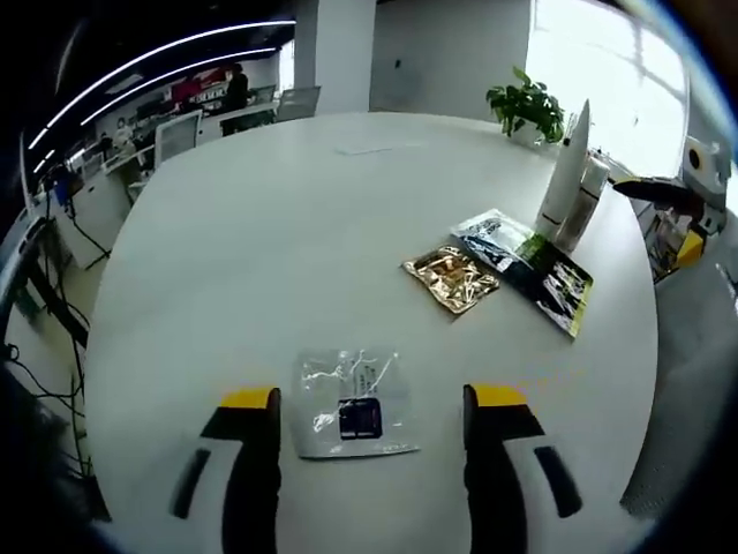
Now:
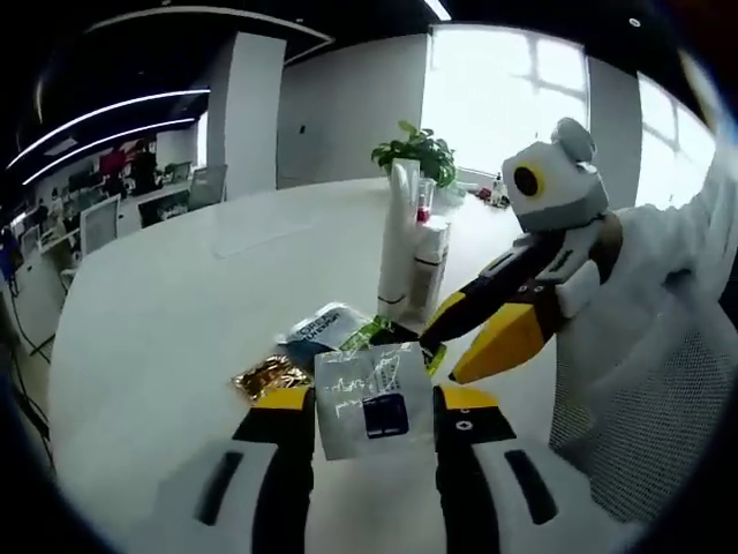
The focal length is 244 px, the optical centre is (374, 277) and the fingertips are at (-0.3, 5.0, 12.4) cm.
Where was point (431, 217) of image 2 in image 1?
[591, 157]
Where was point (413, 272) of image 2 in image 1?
[578, 201]
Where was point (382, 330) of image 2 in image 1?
[544, 247]
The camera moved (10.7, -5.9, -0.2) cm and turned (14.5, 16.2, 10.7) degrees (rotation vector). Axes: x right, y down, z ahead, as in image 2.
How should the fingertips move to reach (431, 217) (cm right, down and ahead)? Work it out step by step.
In image 1: (591, 157)
Lens distortion: too large to triangulate
Depth ≈ 28.0 cm
Right of the camera ≈ 6.9 cm
Down from the camera ≈ -7.1 cm
Offset = (right, down, depth) - fingertips = (6.9, -7.1, 28.0) - (-0.3, 5.0, 12.4) = (7.2, -12.1, 15.6) cm
Between the fingers? no
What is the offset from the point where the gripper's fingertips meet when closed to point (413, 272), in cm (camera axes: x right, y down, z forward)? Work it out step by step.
In image 1: (578, 201)
Lens distortion: too large to triangulate
Depth ≈ 27.1 cm
Right of the camera = (x - centre x) * depth / focal length = (413 - 374) * 27.1 / 244 = 4.3 cm
Down from the camera = (y - centre y) * depth / focal length = (272 - 277) * 27.1 / 244 = -0.6 cm
Offset = (right, down, depth) - fingertips = (4.3, -0.6, 27.1) - (-0.3, 5.0, 12.4) = (4.6, -5.6, 14.7) cm
Between the fingers? no
